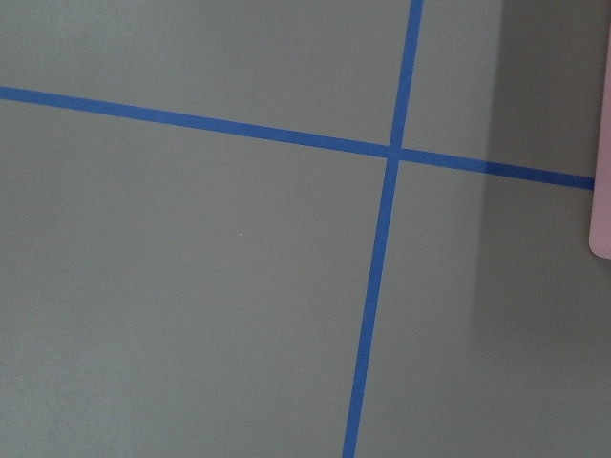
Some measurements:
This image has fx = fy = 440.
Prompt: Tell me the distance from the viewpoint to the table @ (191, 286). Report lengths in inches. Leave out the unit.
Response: 14.0

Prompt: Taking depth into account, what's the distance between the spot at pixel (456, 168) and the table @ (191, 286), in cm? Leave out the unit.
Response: 23.3

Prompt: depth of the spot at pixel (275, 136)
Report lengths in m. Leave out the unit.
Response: 0.355

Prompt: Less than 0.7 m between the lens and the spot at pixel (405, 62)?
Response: yes

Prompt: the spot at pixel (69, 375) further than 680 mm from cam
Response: no

